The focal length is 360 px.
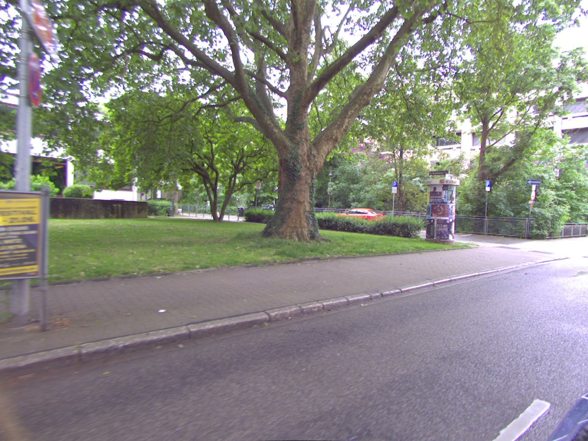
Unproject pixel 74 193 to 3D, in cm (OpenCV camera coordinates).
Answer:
(-1428, -168, 2396)

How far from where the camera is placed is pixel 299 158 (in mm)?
11650

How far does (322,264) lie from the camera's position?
30.6 ft

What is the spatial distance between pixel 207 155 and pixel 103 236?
1695 cm

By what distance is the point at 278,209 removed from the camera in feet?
39.5

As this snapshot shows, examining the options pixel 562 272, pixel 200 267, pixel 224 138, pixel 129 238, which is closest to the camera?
pixel 200 267

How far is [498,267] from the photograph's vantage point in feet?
34.3

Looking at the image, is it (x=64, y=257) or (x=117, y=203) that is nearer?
(x=64, y=257)

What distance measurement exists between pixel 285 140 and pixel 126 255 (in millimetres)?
5573

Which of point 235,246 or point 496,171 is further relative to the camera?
point 496,171

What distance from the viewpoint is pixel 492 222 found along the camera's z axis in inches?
1002

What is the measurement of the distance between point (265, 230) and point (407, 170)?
81.6ft

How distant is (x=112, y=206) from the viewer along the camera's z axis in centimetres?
2514

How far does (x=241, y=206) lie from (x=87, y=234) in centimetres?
4033

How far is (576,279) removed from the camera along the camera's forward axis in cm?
897

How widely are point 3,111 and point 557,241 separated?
25.8 m

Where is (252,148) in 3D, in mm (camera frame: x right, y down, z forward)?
(-2940, -4970, 26039)

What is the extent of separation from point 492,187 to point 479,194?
1123 mm

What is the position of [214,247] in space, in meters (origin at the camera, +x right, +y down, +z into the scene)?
(-2.25, 0.72, 10.41)

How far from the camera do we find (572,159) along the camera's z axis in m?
28.6

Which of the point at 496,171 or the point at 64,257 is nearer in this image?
the point at 64,257

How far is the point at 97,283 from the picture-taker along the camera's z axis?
6.34m

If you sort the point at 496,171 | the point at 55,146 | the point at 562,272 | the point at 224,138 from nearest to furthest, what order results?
the point at 562,272
the point at 55,146
the point at 224,138
the point at 496,171
